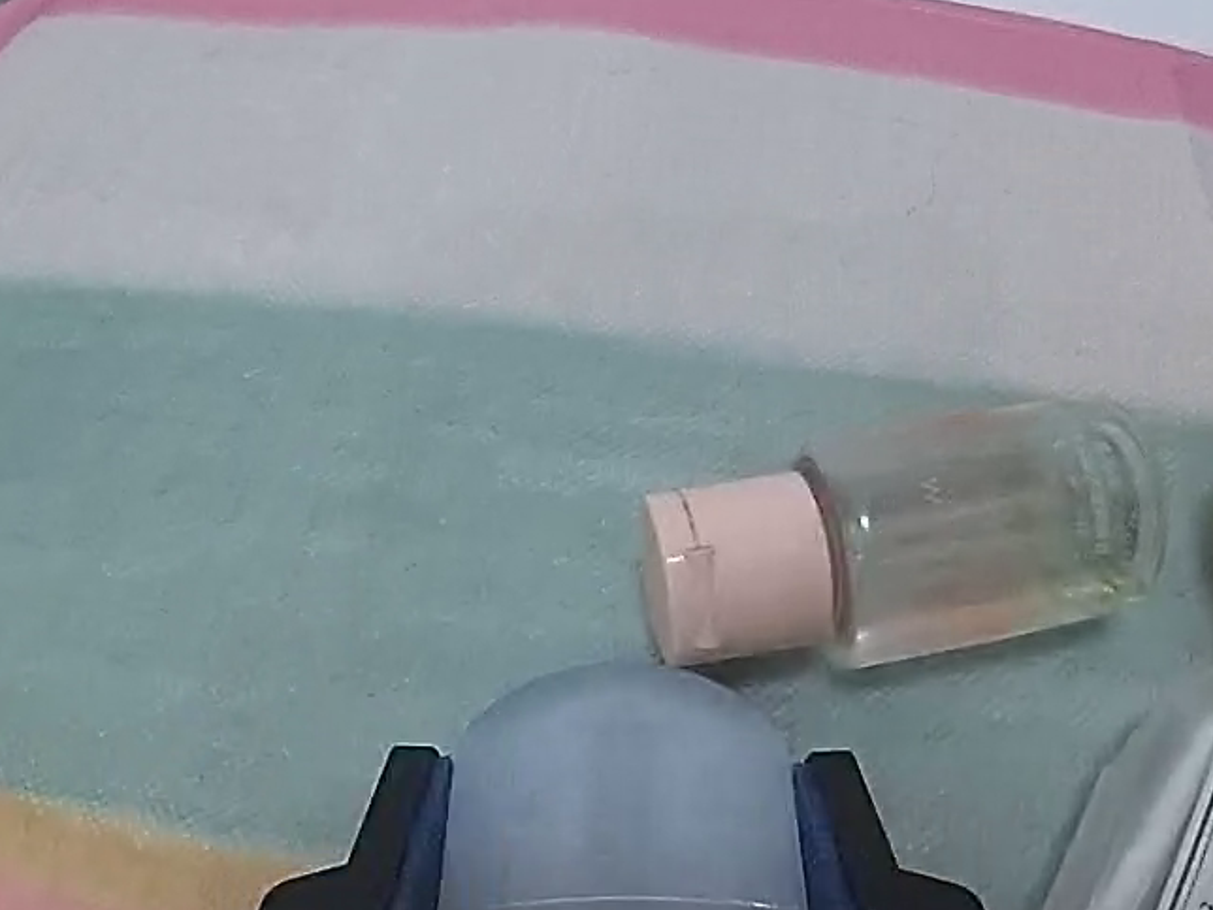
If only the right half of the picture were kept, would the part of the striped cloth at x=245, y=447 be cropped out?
Yes

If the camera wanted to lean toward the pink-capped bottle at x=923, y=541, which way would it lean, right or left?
Right

